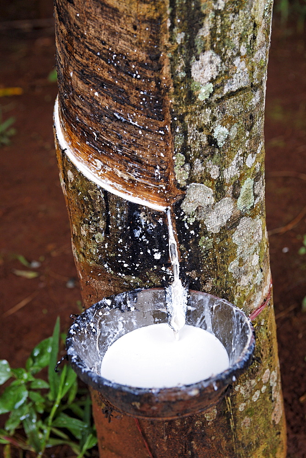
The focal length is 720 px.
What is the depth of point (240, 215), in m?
0.58
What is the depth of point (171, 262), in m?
0.57
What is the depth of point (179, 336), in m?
0.57
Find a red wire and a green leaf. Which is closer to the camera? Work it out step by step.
Red wire: at (261, 305), depth ≈ 62.8 cm
Green leaf: at (53, 362), depth ≈ 72.5 cm
Depths: 62.8 < 72.5
Closer to the camera: red wire
